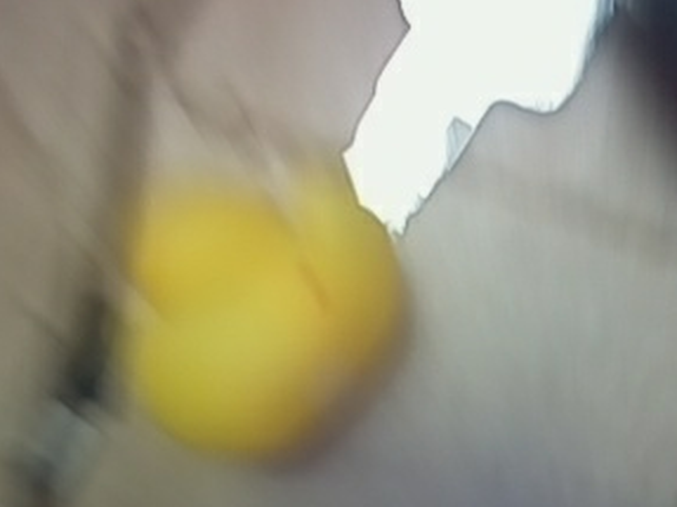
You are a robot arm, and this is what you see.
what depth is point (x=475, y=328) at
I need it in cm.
10.3 cm

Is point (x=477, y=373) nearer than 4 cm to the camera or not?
no

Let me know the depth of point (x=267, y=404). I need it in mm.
100 mm

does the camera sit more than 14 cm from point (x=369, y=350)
no

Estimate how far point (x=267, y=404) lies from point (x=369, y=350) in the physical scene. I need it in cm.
1.5 cm

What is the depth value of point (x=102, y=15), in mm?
115 mm

